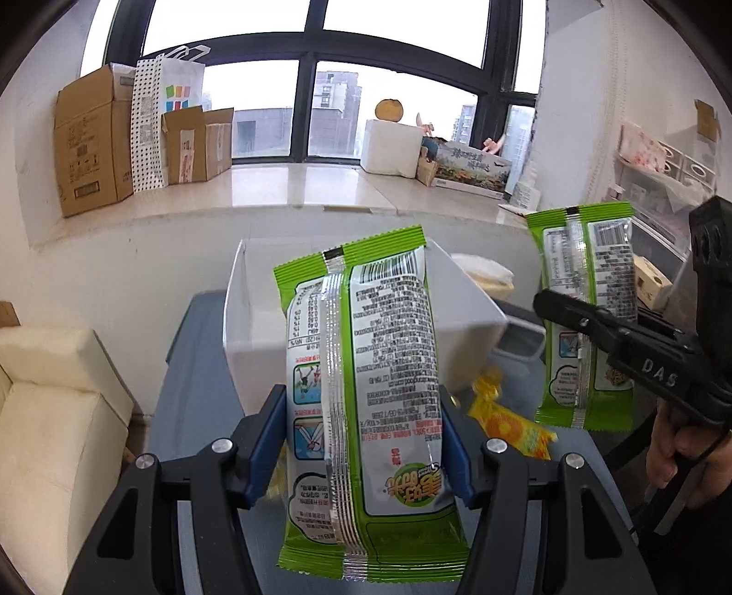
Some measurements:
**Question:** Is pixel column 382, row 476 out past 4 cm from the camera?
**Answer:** Yep.

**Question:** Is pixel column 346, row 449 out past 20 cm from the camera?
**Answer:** Nope.

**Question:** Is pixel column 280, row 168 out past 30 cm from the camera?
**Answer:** Yep.

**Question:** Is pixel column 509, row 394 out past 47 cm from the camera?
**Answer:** Nope.

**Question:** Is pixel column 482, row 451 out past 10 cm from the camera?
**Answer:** Nope.

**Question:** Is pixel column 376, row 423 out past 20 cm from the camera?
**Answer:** Nope.

